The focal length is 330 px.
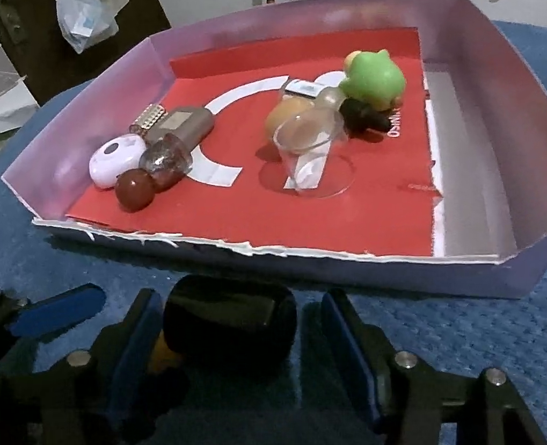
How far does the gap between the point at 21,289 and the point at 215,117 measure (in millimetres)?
216

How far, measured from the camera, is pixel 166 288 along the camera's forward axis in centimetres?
16.7

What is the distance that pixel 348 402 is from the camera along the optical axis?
0.11 metres

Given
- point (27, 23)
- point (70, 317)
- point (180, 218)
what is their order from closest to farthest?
1. point (70, 317)
2. point (180, 218)
3. point (27, 23)

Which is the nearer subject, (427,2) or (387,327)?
(387,327)

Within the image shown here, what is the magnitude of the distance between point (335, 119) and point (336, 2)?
14.1cm

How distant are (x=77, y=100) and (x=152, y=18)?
1326 millimetres

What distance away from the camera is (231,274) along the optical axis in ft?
0.53

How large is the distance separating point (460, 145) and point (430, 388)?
0.531ft

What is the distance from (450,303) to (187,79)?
1.073ft

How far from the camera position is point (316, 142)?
166mm

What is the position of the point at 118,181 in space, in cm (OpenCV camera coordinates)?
(-10.3, -2.7, 20.2)

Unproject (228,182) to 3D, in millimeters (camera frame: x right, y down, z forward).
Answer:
(-29, -26, 209)

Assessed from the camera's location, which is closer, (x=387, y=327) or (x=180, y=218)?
(x=387, y=327)

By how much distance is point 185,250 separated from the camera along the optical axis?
0.14m

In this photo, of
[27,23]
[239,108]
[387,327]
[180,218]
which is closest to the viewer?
[387,327]

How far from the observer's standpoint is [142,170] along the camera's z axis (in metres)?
0.20

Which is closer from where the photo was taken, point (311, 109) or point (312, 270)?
point (312, 270)

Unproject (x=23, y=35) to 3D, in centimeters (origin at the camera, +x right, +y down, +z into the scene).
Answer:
(-75.7, -58.1, 67.3)

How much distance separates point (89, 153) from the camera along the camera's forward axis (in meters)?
0.25

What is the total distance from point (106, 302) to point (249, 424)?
111 mm

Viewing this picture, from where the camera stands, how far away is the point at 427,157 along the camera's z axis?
0.17 metres

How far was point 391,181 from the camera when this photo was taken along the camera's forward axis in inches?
6.69
